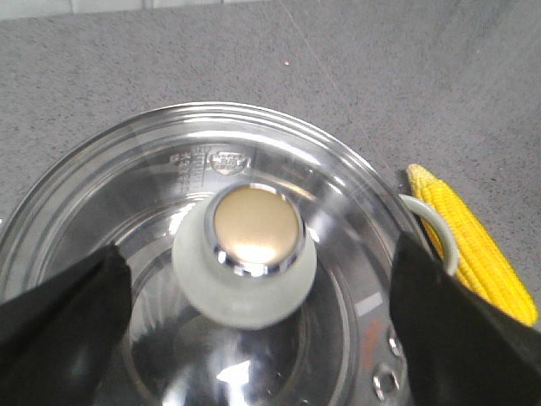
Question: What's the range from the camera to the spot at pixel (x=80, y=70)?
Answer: 45.5 cm

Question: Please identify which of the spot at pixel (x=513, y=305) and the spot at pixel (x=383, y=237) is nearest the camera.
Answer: The spot at pixel (x=383, y=237)

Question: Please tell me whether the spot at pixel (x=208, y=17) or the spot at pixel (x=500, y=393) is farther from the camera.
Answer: The spot at pixel (x=208, y=17)

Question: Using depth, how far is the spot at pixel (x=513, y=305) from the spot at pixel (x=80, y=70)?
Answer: 48.0 cm

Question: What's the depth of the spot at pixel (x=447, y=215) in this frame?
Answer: 40.9 cm

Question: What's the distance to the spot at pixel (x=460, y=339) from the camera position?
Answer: 8.2 cm

